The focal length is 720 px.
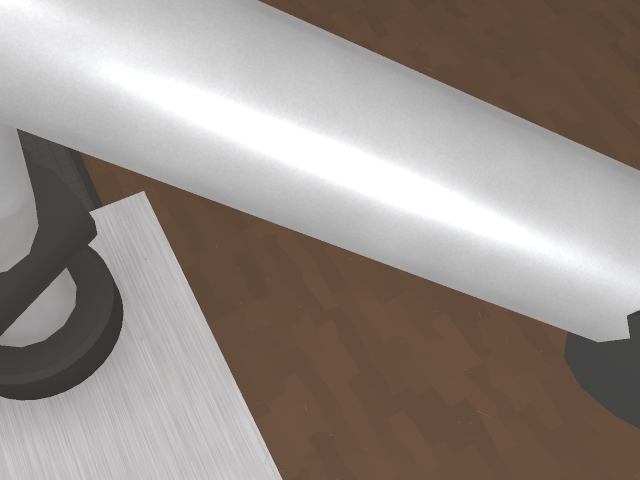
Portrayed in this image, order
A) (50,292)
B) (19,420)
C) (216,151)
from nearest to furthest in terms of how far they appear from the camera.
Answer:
(216,151), (50,292), (19,420)

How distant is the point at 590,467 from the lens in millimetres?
1183

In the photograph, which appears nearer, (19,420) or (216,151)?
(216,151)

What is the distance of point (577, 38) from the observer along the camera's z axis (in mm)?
1721

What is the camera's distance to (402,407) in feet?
4.050

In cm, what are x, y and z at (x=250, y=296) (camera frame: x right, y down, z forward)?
(-13.0, 10.6, 134.5)

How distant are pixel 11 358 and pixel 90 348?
4.5 cm

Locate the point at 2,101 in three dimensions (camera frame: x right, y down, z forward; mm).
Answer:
(-85, -37, 191)

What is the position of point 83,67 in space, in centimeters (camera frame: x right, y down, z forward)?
(-6.1, -4.4, 18.5)

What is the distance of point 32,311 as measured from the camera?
1.329ft

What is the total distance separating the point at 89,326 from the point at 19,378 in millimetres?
48

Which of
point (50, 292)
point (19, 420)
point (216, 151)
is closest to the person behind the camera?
point (216, 151)

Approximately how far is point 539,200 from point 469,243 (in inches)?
0.97

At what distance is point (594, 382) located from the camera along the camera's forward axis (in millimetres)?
275

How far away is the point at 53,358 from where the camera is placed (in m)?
0.425

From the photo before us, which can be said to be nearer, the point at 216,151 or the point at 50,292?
the point at 216,151

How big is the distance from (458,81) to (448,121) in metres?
1.495

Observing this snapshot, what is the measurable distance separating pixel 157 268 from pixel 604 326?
0.332m

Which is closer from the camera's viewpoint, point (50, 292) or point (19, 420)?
point (50, 292)

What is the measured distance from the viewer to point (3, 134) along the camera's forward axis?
27.5 centimetres

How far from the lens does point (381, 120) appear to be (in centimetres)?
20.4

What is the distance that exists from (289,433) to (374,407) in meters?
0.152

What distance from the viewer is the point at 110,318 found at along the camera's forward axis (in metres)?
0.446
